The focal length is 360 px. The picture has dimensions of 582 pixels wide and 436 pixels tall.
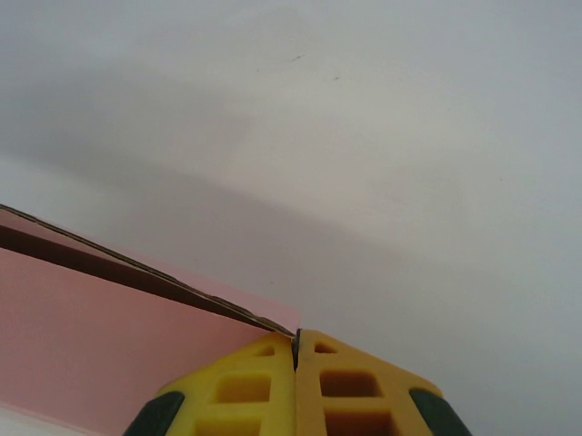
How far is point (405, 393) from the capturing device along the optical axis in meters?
0.062

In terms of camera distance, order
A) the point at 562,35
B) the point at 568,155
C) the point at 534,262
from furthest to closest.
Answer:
1. the point at 562,35
2. the point at 568,155
3. the point at 534,262

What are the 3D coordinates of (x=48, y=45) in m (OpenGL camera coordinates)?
(-0.201, 0.141, -0.289)

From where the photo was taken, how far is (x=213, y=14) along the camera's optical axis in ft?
1.071

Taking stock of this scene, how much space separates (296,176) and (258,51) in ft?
0.438

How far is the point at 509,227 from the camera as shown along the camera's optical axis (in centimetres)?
24.9

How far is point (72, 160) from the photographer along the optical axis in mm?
242

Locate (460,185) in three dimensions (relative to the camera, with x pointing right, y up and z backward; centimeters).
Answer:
(12.4, 2.3, -26.2)

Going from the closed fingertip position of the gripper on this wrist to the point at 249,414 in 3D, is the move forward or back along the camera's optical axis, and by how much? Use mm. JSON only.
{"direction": "back", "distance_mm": 35}

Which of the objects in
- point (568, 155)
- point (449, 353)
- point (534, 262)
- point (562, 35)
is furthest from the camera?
point (562, 35)

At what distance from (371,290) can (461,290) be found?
59 mm

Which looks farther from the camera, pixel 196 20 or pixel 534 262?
pixel 196 20

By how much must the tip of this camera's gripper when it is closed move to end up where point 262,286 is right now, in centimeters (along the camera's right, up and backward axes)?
(-1.9, -0.6, -12.0)

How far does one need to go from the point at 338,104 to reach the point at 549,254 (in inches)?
7.39

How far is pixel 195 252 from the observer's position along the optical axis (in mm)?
220

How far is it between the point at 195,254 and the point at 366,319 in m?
0.110

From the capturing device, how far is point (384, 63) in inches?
12.45

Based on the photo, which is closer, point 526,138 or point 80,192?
point 80,192

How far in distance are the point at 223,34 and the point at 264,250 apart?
0.690 feet

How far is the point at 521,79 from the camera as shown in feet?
1.061

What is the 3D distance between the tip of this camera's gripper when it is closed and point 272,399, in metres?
0.032

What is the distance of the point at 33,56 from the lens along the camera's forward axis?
0.925 feet

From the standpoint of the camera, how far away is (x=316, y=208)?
9.51 inches

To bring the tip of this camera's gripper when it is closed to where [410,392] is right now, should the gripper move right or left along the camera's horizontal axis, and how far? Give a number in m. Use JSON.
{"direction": "right", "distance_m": 0.020}

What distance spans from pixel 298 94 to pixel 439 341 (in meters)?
0.207

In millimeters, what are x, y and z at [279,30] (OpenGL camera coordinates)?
(-12, 172, -324)

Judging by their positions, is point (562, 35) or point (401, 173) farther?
point (562, 35)
